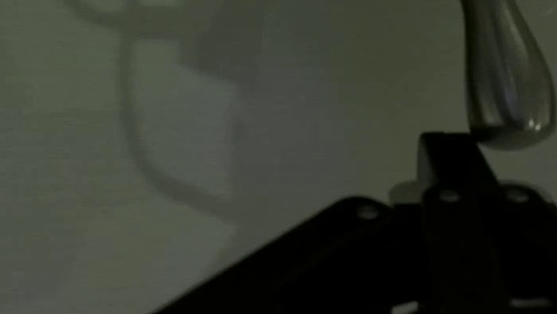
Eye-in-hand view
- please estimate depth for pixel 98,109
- 27.3 cm
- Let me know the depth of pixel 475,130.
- 15.3 cm
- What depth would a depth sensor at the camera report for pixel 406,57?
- 28.7 cm
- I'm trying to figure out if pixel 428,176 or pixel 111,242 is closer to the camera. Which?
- pixel 428,176
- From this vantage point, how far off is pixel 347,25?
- 28.6 cm
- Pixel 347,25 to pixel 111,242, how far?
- 14.8 cm
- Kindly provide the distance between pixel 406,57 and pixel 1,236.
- 19.8 cm
